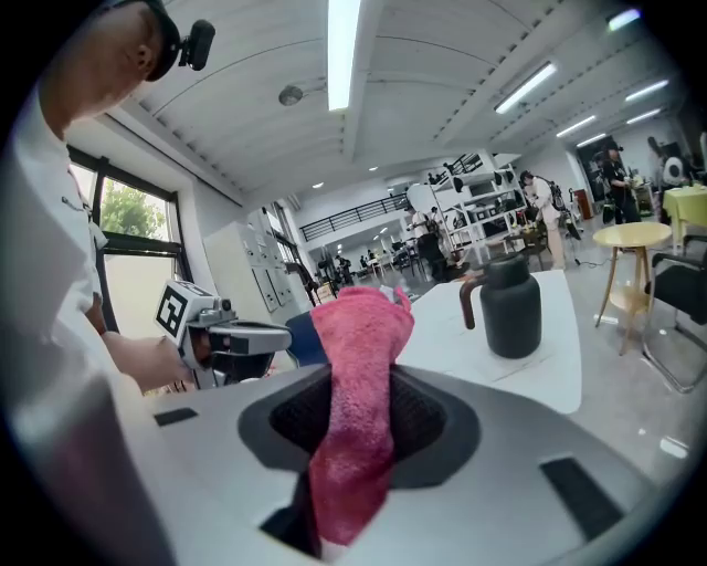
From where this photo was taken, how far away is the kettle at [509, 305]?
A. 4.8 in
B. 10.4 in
B. 10.4 in
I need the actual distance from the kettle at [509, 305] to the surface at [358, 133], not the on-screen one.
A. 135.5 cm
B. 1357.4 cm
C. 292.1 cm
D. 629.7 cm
C. 292.1 cm
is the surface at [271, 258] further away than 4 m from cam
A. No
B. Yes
A. No
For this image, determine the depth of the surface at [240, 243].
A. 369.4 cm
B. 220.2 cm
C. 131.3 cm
C. 131.3 cm
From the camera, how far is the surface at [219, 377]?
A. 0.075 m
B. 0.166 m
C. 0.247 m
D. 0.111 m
B. 0.166 m
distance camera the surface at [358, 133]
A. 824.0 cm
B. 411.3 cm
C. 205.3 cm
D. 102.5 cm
C. 205.3 cm
